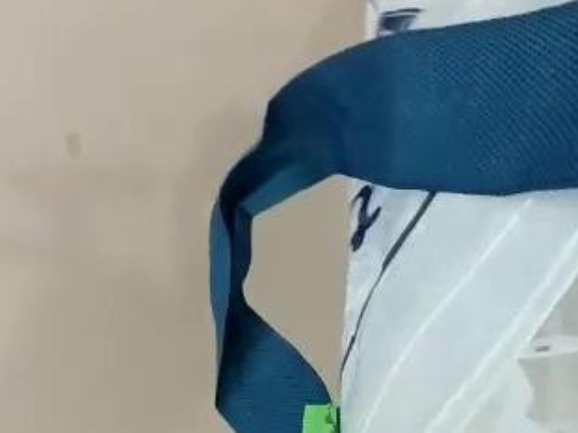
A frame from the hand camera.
Q1. Verify: pixel [203, 199] has smaller depth from the camera than the navy strap at [506, 114]. Yes or no?
A1. no

Q2. Work out how far pixel [322, 309] is from the camera's viewpoint.
A2. 362 mm

Q3. From the camera, how far is pixel [144, 415]?
A3. 355 mm

